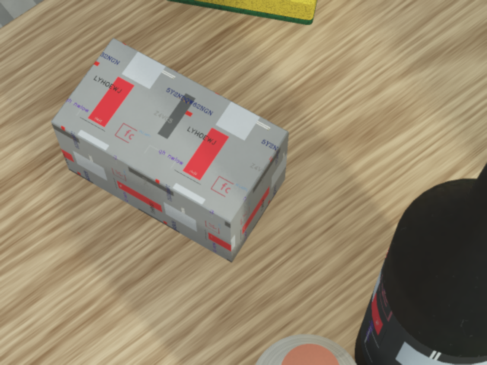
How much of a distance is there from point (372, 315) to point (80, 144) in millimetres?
206

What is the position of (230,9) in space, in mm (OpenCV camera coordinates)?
(-9, -120, 752)

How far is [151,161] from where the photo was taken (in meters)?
0.63

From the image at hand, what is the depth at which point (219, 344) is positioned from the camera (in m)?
0.66

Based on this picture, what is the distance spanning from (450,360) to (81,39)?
0.36 meters

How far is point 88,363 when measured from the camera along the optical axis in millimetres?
660

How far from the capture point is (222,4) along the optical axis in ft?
2.46

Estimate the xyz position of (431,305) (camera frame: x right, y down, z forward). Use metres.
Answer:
(0.082, 0.053, 0.473)

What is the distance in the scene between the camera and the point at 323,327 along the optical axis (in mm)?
668

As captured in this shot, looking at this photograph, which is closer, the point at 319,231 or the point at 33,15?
the point at 319,231

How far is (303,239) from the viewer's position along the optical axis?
2.266ft

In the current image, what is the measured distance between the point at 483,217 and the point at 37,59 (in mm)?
409

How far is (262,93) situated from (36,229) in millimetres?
175

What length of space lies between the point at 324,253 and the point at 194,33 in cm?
18.1

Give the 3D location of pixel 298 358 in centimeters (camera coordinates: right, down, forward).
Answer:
(2.7, 8.7, 53.7)

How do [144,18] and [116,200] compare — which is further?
[144,18]

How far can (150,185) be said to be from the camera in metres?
0.64

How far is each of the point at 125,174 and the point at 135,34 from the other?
5.48 inches

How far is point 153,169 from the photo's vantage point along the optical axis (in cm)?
63.0

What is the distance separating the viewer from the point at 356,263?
684mm
